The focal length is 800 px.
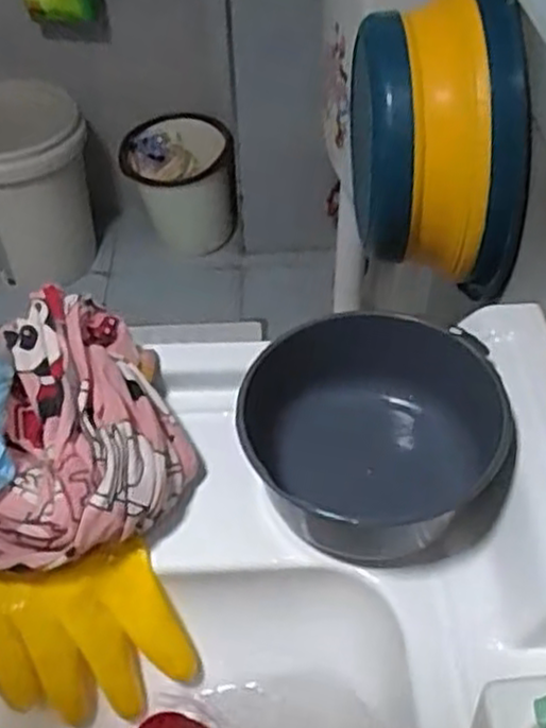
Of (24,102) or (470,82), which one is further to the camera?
(24,102)

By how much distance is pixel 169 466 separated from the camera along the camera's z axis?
19.94 inches

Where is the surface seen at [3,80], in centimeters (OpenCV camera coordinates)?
(-53.7, -56.7, 157.1)

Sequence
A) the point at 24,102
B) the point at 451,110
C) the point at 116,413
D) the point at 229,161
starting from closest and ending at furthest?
the point at 116,413, the point at 451,110, the point at 24,102, the point at 229,161

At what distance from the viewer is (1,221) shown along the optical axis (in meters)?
1.633

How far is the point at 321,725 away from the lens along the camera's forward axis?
0.501 metres

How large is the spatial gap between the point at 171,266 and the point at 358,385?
4.664 ft

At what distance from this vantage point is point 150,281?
1943 millimetres

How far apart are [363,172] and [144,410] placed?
32.1 centimetres

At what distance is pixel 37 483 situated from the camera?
0.496 m

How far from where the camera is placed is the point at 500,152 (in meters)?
0.633

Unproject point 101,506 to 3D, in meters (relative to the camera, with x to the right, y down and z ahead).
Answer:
(-0.097, 0.080, 0.465)

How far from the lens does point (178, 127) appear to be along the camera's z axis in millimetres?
1758

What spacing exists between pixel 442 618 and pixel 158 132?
4.906 ft

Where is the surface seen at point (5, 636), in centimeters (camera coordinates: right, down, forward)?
(-15.7, 15.9, 49.1)

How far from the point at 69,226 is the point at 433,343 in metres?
1.224

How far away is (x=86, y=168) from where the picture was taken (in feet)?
5.585

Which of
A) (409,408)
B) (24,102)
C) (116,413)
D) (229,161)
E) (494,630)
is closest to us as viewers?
(494,630)

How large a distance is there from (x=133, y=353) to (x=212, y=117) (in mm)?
1272

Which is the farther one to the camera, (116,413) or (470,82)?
(470,82)

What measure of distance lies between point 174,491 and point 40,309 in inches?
5.85

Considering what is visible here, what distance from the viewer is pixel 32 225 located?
1.599 meters
